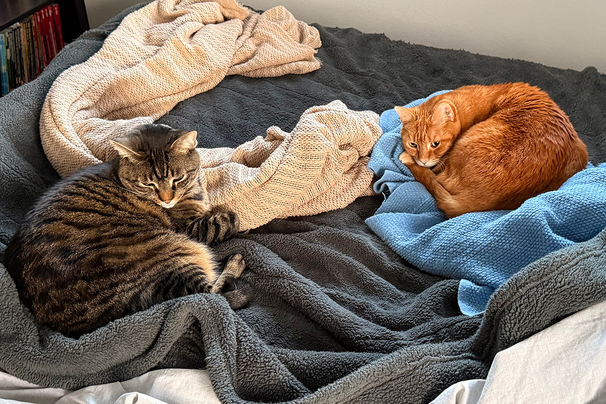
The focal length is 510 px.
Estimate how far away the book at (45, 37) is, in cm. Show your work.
Endpoints: (41, 9), (49, 62)
Physical size: about 27.7 cm
Apparent size = sqrt((49 - 41)^2 + (62 - 9)^2) = 54 px
Distance = focal length * physical size / apparent size = 510 * 27.7 / 54 = 261.6 cm
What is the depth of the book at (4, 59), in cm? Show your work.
Endpoints: (4, 31), (5, 94)
Physical size: about 31.1 cm
Apparent size = sqrt((5 - 4)^2 + (94 - 31)^2) = 63 px
Distance = focal length * physical size / apparent size = 510 * 31.1 / 63 = 251.8 cm
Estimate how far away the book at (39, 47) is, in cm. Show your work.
Endpoints: (35, 13), (41, 72)
Physical size: about 30.6 cm
Apparent size = sqrt((41 - 35)^2 + (72 - 13)^2) = 59 px
Distance = focal length * physical size / apparent size = 510 * 30.6 / 59 = 264.5 cm
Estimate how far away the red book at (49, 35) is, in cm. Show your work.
Endpoints: (46, 6), (53, 57)
Physical size: about 27.0 cm
Apparent size = sqrt((53 - 46)^2 + (57 - 6)^2) = 51 px
Distance = focal length * physical size / apparent size = 510 * 27.0 / 51 = 270.0 cm
